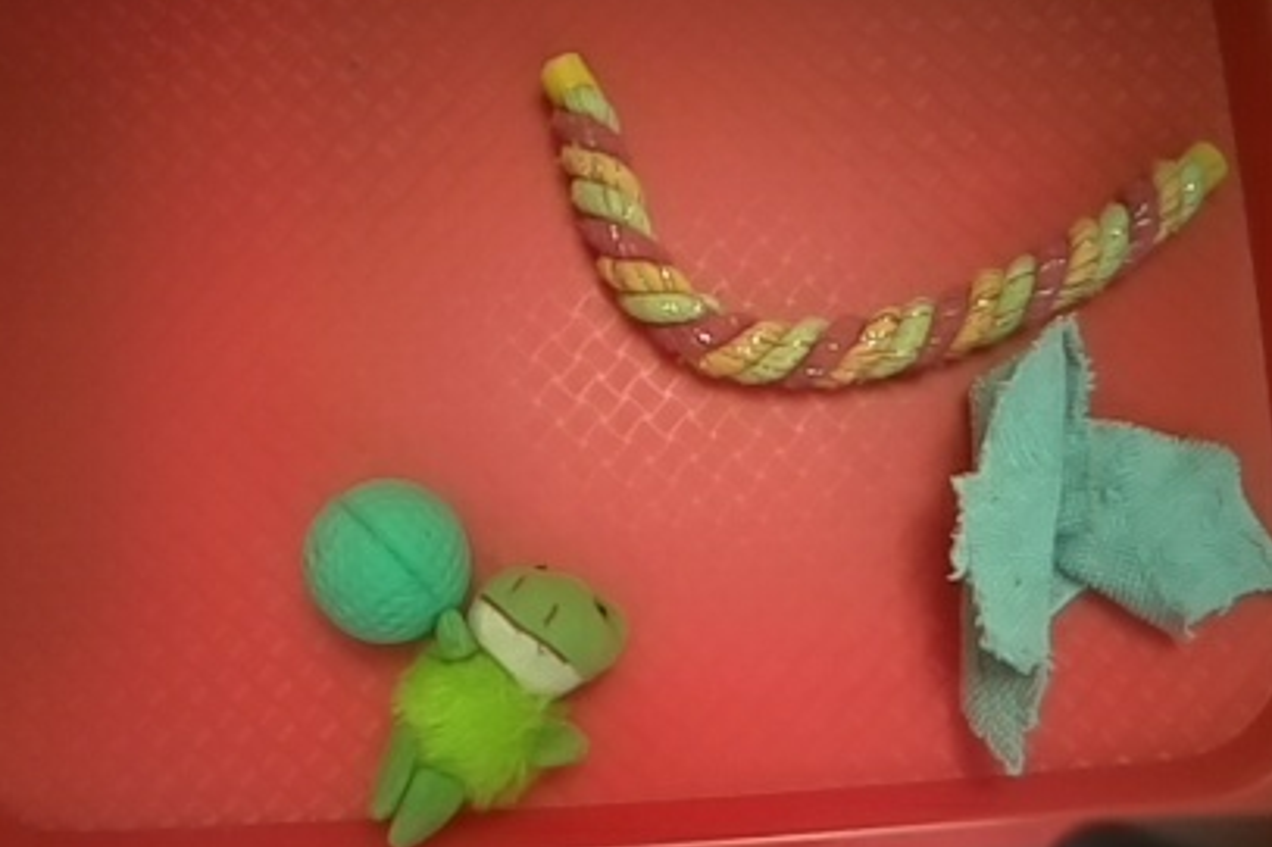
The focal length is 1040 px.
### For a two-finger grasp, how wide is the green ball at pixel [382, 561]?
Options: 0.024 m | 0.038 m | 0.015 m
0.038 m

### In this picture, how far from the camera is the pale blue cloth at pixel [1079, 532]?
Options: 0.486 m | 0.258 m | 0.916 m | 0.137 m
0.258 m

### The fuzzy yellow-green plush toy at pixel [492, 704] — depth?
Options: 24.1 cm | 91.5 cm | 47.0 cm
24.1 cm

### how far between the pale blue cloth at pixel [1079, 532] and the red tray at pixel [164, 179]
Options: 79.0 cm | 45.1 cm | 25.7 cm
25.7 cm

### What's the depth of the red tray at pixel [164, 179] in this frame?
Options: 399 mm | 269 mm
269 mm

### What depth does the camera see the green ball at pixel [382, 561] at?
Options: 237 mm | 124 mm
237 mm

